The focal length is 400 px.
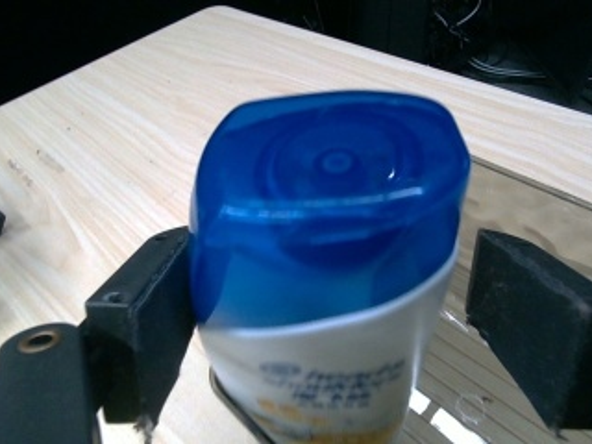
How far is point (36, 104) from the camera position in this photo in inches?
16.53

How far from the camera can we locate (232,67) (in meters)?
0.43

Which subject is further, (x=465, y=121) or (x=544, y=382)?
(x=465, y=121)

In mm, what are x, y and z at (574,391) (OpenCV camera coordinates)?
(46, 28, 66)

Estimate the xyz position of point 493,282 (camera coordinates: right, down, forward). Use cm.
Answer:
(4.3, 1.3, 8.8)

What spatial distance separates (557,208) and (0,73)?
0.89m

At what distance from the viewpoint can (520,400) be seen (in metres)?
0.19

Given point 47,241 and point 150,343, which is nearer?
point 150,343

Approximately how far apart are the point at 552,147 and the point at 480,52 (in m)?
1.41

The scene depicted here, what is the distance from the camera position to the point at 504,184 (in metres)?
0.19

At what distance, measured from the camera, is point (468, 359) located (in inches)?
8.10

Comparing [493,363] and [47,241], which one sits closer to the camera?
[493,363]

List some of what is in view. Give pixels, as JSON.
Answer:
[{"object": "blue cap", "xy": [330, 202]}]

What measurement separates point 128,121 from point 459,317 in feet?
1.09

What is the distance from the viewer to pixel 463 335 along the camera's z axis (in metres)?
0.21

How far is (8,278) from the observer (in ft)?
0.89

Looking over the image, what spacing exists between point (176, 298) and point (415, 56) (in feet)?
4.67

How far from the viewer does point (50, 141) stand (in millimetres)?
373
